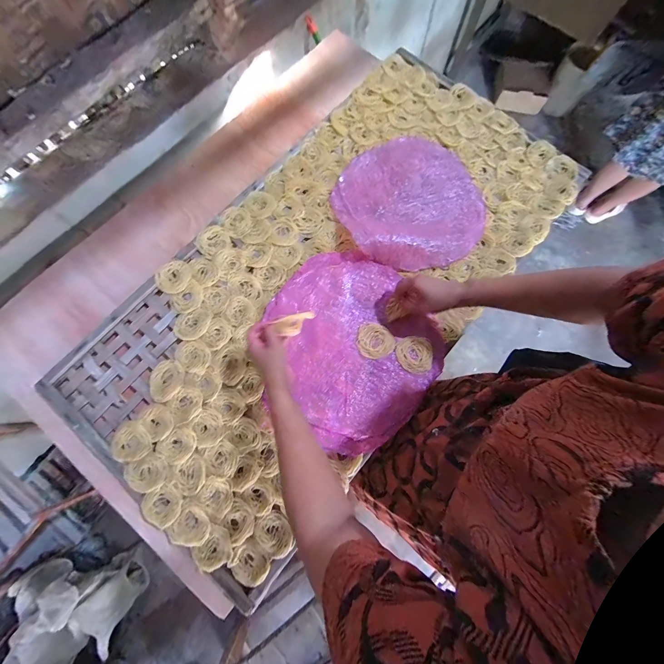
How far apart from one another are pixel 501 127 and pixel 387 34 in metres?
0.844

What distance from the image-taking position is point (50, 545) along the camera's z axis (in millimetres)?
1130

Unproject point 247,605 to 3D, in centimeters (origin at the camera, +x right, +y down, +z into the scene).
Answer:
(-15.1, 48.6, 51.1)

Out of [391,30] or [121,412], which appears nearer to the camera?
[121,412]

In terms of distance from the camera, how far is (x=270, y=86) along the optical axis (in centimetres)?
90.4

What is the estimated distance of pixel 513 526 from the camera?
22.5 centimetres

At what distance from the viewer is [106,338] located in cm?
62.0

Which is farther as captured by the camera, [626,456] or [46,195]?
[46,195]

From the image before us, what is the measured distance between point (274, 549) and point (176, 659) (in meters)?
1.295

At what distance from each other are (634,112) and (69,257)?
202.5 cm

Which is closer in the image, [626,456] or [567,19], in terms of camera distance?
[626,456]

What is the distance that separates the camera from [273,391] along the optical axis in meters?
0.458

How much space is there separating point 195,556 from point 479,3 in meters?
2.622

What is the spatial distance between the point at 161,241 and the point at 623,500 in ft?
2.783

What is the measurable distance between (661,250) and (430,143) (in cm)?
171.5

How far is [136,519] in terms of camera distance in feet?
1.860

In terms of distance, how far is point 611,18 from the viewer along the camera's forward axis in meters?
1.159

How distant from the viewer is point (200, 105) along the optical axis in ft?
2.493

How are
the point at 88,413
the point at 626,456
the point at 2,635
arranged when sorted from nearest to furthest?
1. the point at 626,456
2. the point at 88,413
3. the point at 2,635

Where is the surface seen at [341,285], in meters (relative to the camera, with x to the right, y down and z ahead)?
(0.021, -0.103, 0.639)

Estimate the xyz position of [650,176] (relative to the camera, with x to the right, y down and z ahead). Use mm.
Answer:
(1373, -669, 1239)

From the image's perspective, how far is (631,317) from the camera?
0.267 m

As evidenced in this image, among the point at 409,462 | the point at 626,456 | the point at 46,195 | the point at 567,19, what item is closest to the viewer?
the point at 626,456
